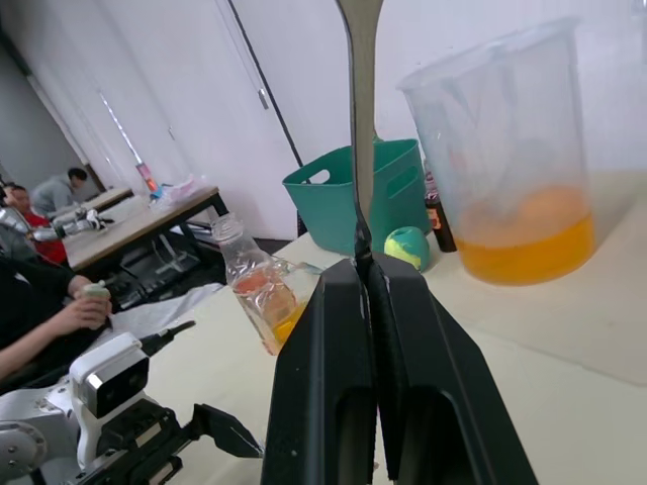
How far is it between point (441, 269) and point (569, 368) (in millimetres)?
228

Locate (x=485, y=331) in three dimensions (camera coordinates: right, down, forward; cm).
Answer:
(17.2, 9.8, 42.2)

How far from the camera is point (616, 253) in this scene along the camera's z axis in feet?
1.488

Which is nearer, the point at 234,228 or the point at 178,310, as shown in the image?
the point at 234,228

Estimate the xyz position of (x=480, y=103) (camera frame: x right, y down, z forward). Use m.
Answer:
(0.152, -0.131, 0.384)

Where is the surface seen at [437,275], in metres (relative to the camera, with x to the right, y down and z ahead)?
(0.155, 0.049, 0.546)

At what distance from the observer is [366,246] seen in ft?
0.294

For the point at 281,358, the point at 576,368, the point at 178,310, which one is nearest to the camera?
the point at 281,358

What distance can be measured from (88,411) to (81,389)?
0.72 inches

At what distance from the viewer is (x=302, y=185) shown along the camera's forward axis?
668 mm

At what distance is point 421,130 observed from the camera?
0.457 m

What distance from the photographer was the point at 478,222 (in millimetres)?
458

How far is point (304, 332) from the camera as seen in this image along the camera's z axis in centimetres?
6.8

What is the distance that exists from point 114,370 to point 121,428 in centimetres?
4.6

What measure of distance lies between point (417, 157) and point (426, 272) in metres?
0.180

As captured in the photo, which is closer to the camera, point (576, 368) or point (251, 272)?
point (576, 368)

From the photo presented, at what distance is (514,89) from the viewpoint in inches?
14.67

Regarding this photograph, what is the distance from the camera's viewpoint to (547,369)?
352mm

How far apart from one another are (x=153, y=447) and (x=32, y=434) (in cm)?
10.5

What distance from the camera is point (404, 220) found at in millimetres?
616

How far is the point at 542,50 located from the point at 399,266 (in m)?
0.379

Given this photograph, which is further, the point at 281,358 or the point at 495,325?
the point at 495,325

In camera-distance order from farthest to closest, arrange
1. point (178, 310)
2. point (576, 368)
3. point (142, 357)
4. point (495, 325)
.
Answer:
point (178, 310) → point (495, 325) → point (576, 368) → point (142, 357)
